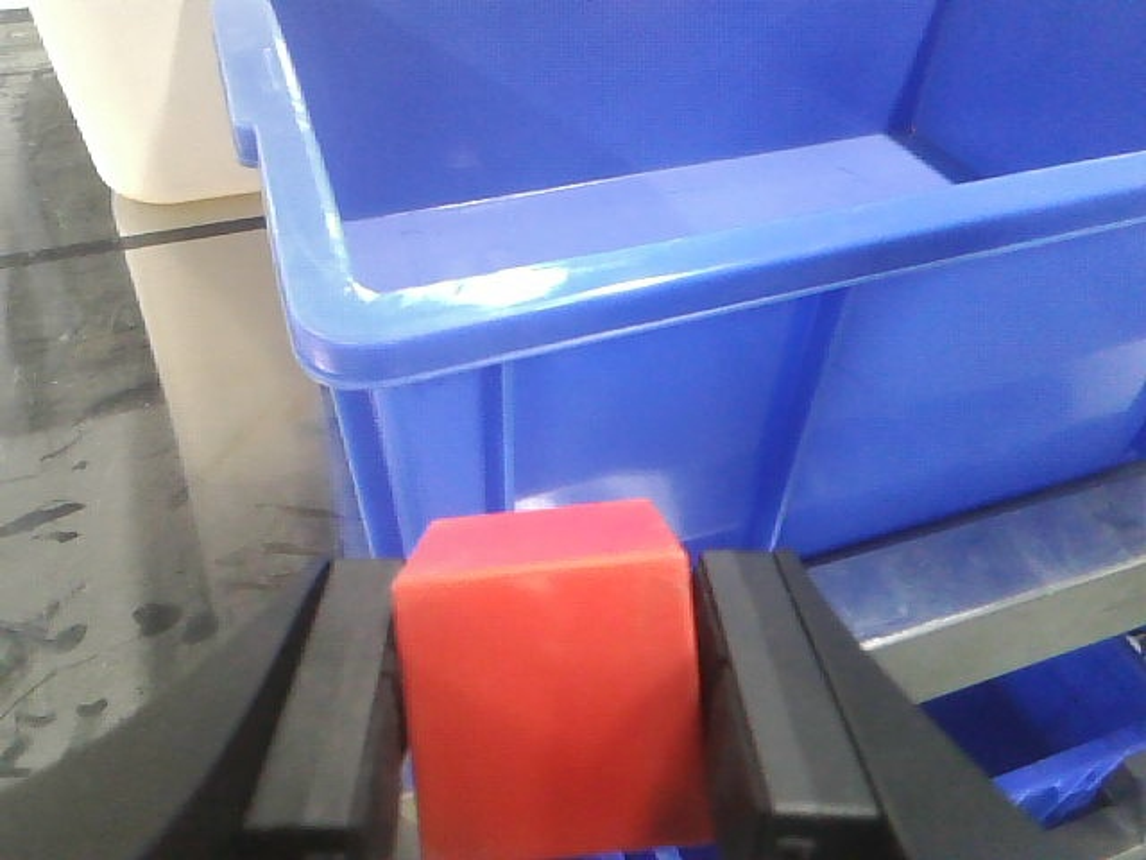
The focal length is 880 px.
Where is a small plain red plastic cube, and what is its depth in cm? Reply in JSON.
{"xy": [547, 635], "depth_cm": 9.9}
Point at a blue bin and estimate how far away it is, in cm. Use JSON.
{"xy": [785, 269], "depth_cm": 22.8}
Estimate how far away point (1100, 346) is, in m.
0.320
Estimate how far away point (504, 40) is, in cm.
50.2
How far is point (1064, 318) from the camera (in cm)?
30.1
